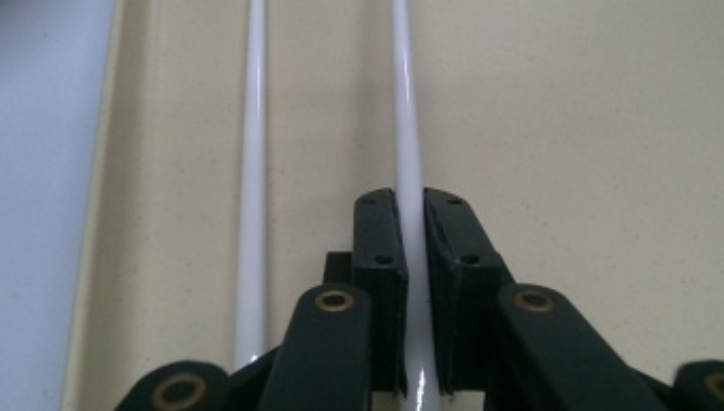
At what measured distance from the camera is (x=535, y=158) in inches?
5.31

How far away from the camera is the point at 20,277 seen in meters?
0.108

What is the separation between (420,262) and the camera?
91 millimetres

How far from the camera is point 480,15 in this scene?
165 mm

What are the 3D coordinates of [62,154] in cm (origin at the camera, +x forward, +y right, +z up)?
(12.6, -8.2, 1.4)

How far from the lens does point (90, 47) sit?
5.79 inches

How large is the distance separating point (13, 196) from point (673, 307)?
0.171m

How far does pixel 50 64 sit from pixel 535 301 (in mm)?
154

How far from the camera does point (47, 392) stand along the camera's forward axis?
3.80 inches

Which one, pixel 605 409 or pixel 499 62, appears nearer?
pixel 605 409

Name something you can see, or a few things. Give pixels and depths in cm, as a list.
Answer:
- tray (654, 107): 14.9 cm

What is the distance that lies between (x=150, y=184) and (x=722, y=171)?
0.542ft

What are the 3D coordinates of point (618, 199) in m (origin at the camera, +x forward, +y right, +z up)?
(0.130, 0.072, 0.002)

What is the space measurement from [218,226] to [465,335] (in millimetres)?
69

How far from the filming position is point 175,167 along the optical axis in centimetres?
12.4

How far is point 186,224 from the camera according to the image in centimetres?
11.6

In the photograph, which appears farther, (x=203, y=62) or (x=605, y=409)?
(x=203, y=62)

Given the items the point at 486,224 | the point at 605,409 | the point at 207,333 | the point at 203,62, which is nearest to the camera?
the point at 605,409
